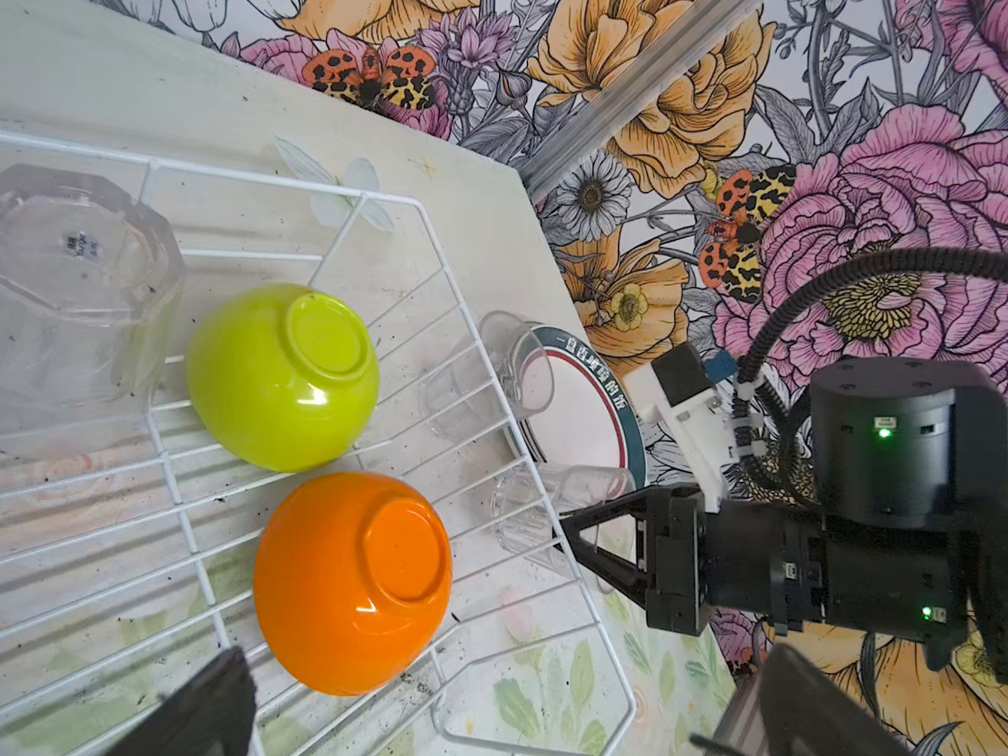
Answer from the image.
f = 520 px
The physical width of the orange bowl at column 351, row 582 comes out to 9.9 cm.
The straight-line distance between the lime-green bowl at column 279, row 358 and the orange bowl at column 351, row 582 is 11.4 cm.
